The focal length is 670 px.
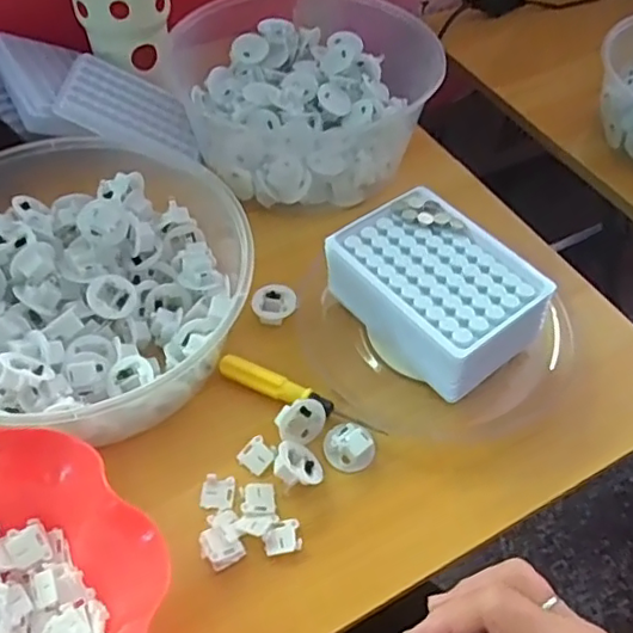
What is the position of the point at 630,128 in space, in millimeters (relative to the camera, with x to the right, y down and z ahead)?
(306, -183, 650)

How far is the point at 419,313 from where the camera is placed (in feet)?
1.396

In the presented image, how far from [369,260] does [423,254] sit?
0.038 m

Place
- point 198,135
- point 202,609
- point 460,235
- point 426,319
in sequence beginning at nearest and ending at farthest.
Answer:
point 202,609
point 426,319
point 460,235
point 198,135

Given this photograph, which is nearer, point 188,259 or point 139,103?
point 188,259

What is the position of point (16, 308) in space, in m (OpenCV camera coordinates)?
(-0.197, -0.005, 0.437)

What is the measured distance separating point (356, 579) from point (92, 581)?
14.5 cm

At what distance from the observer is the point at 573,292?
513 millimetres

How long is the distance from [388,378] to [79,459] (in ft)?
0.683

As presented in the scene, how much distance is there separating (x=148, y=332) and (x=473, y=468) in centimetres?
23.4

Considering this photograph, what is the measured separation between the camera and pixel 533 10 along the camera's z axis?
0.886m

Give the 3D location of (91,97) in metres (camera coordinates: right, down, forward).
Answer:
(-0.194, -0.189, 0.574)

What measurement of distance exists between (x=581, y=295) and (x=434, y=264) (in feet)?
0.453

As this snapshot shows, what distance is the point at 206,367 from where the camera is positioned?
0.441m

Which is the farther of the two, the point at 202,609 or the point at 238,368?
the point at 238,368

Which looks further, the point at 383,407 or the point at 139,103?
the point at 139,103

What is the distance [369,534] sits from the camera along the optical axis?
39.4cm

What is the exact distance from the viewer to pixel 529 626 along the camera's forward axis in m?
0.292

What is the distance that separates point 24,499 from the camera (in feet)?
1.213

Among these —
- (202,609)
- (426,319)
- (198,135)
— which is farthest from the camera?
(198,135)

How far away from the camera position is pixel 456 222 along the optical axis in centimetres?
47.5

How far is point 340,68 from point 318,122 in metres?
0.060

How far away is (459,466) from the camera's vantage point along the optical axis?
41.1cm
